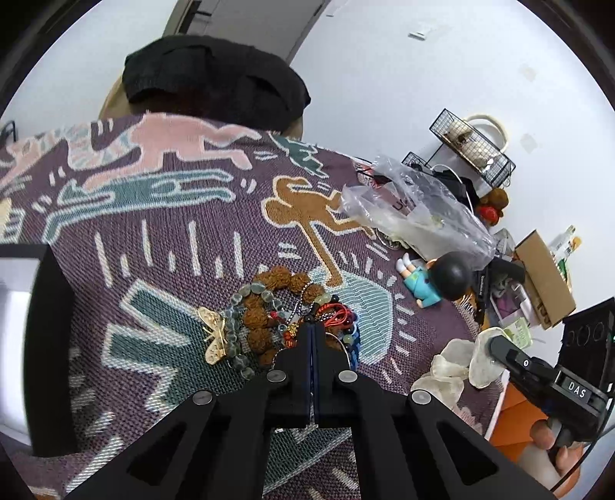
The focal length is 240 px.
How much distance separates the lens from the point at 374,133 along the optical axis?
87.6cm

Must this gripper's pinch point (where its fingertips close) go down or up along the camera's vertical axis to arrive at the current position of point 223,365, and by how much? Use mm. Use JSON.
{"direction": "down", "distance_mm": 33}

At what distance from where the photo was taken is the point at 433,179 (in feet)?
1.21

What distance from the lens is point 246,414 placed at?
0.06 metres

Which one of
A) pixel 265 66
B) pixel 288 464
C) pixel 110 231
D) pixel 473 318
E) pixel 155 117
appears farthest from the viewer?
pixel 265 66

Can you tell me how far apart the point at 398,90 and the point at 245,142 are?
2.665 feet

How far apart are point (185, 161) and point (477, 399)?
529 millimetres

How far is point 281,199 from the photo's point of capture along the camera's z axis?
0.30 m

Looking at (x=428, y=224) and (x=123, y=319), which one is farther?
(x=428, y=224)

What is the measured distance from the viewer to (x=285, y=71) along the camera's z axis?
1.467 feet

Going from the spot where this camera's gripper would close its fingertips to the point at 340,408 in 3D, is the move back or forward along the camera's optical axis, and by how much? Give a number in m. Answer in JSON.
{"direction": "back", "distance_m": 0.059}

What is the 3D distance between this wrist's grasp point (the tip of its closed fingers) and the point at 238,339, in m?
0.06

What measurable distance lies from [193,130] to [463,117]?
32.85 inches

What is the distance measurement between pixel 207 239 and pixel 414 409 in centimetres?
20.8

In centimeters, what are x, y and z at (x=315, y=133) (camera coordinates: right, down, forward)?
(3.1, -72.5, 113.9)

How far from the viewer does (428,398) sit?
64 millimetres

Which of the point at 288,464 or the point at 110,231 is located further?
the point at 110,231

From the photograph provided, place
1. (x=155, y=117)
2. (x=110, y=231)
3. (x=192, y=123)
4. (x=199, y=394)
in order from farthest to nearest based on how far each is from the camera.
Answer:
(x=192, y=123) → (x=155, y=117) → (x=110, y=231) → (x=199, y=394)

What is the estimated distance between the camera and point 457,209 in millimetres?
345

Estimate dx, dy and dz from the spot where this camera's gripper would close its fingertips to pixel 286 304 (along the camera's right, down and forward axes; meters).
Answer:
(-0.020, -0.002, 0.075)

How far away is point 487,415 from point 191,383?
1.293 feet

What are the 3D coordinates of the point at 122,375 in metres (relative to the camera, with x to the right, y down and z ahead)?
(-0.122, 0.070, 0.106)

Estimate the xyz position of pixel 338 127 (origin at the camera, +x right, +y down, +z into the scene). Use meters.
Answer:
(0.140, -0.692, 1.015)

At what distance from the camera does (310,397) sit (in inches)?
3.05

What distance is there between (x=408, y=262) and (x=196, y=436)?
13.27 inches

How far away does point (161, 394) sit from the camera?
114mm
